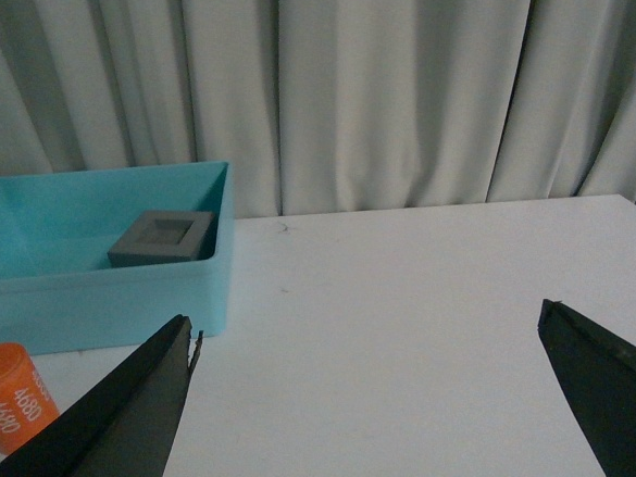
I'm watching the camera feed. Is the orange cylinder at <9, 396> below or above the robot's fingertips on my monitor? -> below
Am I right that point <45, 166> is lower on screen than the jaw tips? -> no
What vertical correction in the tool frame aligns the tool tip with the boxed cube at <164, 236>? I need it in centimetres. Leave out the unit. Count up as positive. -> -18.6
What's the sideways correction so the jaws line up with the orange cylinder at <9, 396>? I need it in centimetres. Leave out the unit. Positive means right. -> -23.3
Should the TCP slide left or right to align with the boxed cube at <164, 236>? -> left
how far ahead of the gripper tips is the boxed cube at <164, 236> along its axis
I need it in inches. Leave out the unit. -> 13.1
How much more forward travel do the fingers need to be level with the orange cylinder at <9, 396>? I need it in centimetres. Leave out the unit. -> 13.2
